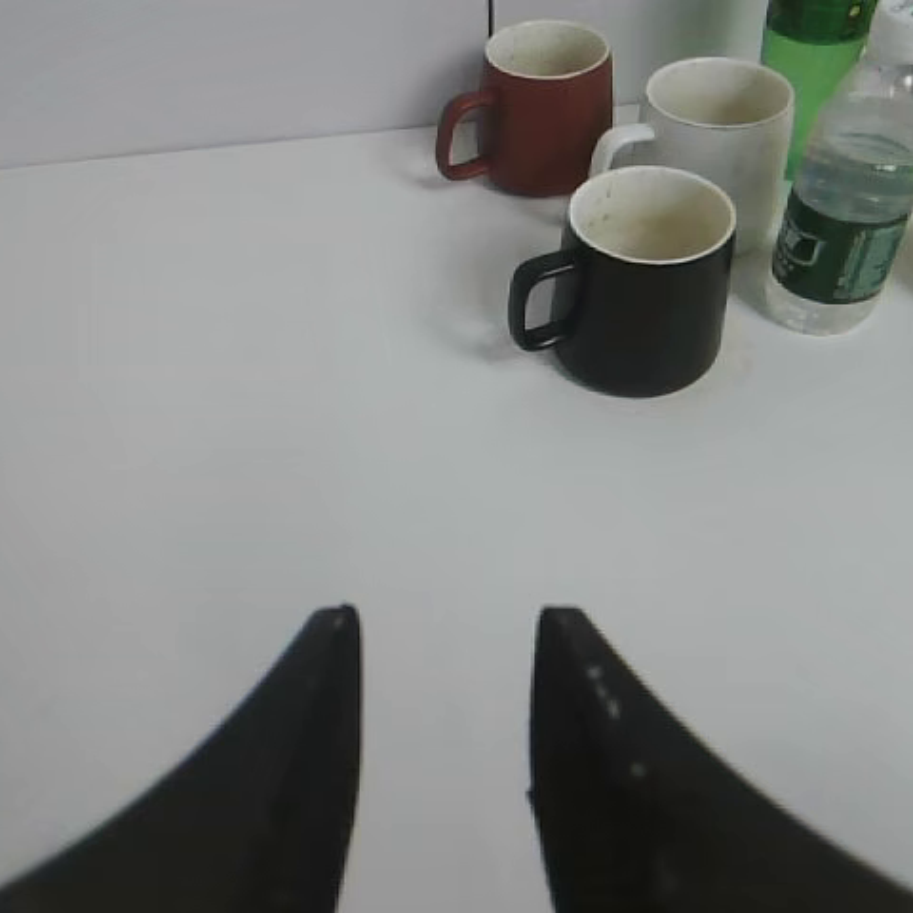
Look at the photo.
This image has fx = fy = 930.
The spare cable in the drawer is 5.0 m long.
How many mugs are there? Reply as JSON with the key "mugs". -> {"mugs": 3}
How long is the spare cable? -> 5.0 m
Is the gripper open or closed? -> The gripper is open.
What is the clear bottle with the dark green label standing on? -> a white surface
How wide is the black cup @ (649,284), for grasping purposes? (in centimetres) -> 10.1 centimetres
